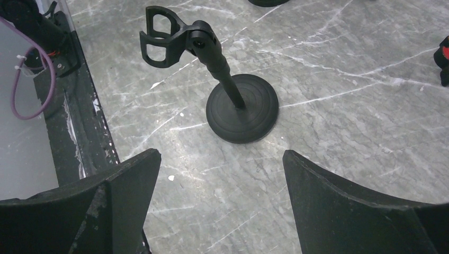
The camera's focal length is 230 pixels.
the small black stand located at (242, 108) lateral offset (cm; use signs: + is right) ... 2.6
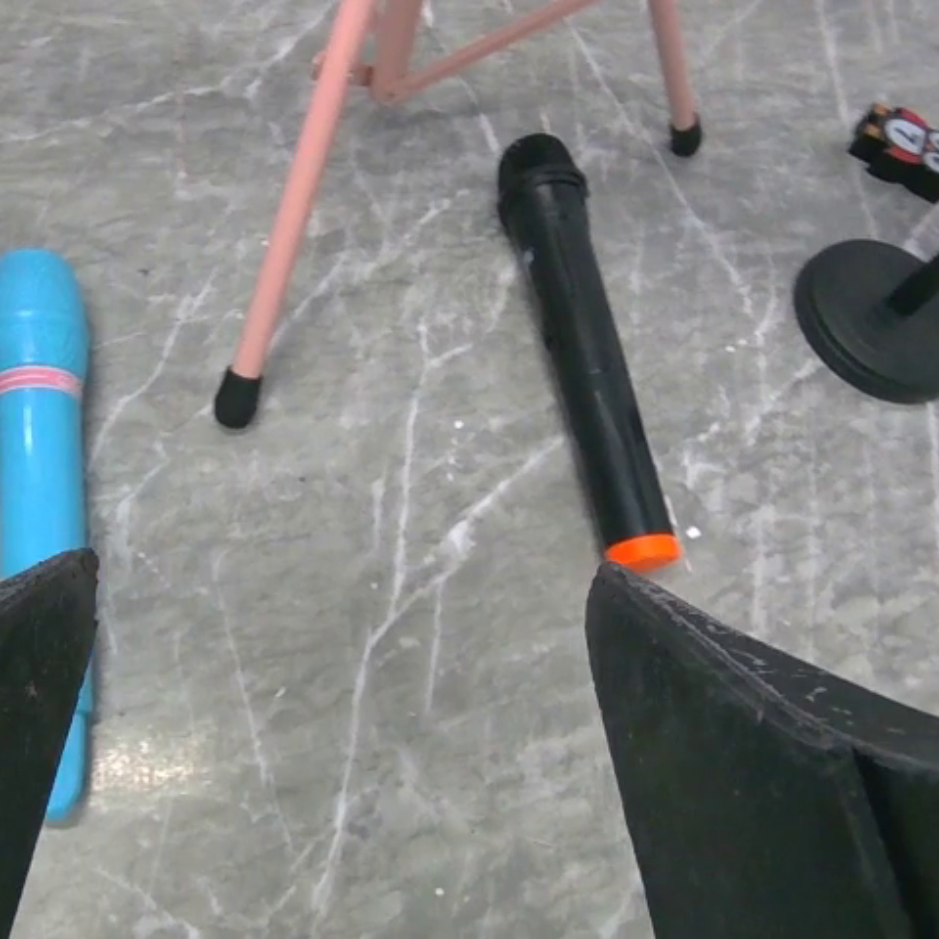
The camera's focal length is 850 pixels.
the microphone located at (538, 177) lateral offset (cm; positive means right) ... 9.0
